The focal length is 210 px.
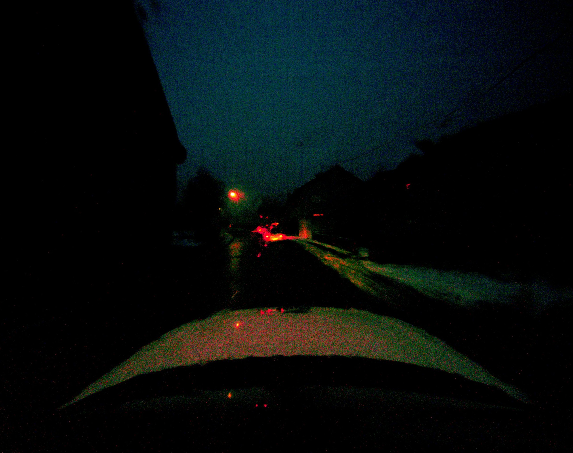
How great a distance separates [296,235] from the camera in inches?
1131

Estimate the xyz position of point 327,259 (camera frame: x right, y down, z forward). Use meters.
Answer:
(1.63, 1.47, 9.43)

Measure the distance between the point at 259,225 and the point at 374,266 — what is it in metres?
26.0

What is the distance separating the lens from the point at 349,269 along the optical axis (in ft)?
23.0

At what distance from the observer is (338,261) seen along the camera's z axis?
8.57 meters

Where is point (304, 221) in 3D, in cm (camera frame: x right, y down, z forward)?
(166, -51, 2625)

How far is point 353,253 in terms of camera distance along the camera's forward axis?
10.6 meters

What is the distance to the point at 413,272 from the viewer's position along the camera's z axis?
683 centimetres

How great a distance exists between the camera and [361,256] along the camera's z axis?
10399 mm

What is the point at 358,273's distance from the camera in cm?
647

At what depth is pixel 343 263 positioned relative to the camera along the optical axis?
8.21 meters

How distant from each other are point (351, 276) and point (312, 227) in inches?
671

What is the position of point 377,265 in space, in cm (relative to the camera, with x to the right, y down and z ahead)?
(308, 140, 761)

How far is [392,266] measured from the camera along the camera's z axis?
25.4 ft
